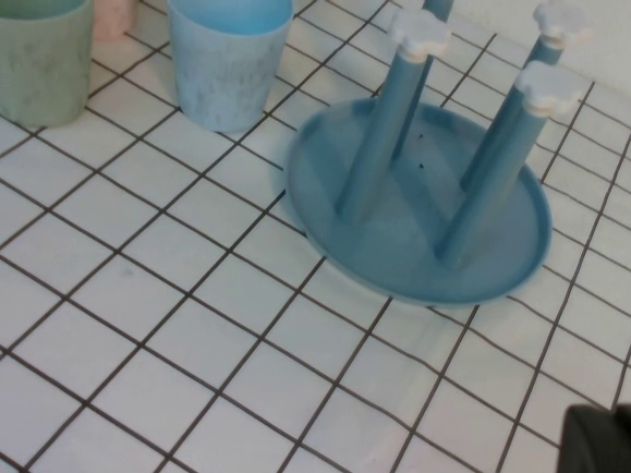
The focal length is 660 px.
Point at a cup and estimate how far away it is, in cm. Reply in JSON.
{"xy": [229, 43], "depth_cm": 37.8}
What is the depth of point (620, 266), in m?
0.455
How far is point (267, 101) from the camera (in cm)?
47.6
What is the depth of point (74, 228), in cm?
37.7
